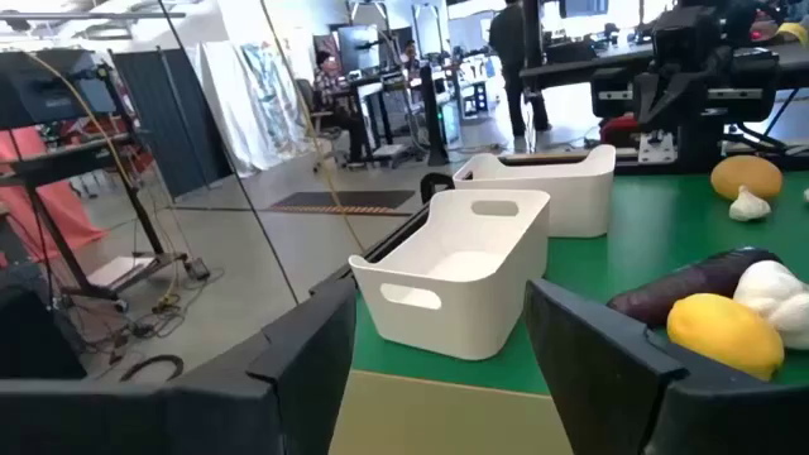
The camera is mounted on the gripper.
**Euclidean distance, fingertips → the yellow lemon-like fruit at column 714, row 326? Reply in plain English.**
Measured from the fingertips, the yellow lemon-like fruit at column 714, row 326 is 0.250 meters away.

